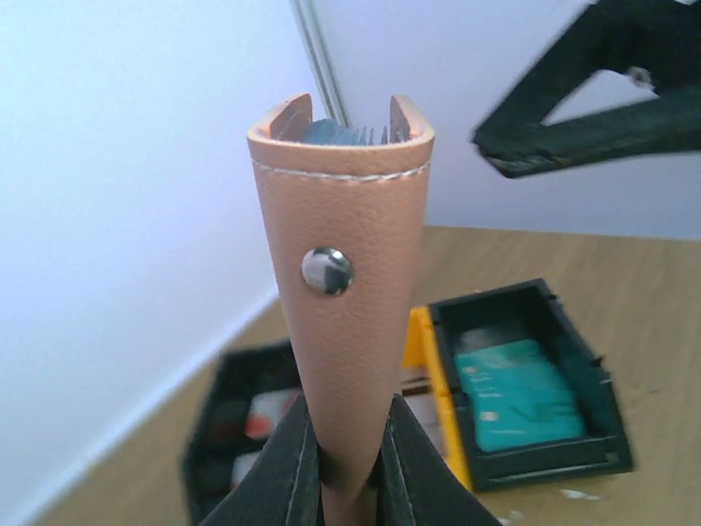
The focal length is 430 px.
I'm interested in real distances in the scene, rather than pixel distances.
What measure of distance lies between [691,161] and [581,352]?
0.35 meters

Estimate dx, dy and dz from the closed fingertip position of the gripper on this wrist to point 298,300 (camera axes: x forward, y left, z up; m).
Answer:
(-0.034, 0.008, 0.029)

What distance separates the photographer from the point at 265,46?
0.67m

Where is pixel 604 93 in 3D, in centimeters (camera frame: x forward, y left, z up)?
(52.9, -31.8, 21.6)

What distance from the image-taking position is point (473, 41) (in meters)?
0.59

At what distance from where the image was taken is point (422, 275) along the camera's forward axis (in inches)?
25.18

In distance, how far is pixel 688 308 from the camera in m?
0.45

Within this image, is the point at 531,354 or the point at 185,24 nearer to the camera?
the point at 531,354

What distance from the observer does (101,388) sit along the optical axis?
536mm

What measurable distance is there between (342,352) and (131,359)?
0.58 m

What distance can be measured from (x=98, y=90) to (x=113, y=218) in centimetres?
15.0

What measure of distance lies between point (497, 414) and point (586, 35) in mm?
344

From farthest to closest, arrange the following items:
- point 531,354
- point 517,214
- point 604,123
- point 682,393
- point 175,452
point 517,214 > point 175,452 > point 531,354 > point 682,393 > point 604,123

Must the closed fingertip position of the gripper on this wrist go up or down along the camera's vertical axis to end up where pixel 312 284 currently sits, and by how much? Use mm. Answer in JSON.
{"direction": "up", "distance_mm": 32}

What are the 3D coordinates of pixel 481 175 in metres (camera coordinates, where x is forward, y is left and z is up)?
(0.701, -0.216, 0.150)

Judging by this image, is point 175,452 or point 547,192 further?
point 547,192

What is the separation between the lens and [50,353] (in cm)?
49.0

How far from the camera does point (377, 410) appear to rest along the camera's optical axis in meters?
0.07

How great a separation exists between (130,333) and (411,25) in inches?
23.18

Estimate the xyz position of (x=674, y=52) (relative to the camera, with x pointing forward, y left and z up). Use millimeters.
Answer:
(118, -90, 60)

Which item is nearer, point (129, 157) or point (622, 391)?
point (622, 391)

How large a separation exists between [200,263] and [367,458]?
59.1cm

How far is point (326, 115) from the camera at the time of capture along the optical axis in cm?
79.0

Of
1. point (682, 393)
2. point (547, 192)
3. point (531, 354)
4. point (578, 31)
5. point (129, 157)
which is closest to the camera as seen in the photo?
point (578, 31)

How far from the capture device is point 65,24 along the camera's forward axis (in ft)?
1.53

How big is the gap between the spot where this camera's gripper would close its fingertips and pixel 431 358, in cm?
30.6

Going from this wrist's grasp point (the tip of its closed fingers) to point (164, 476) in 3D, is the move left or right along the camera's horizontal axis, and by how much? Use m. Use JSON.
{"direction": "left", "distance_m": 0.203}
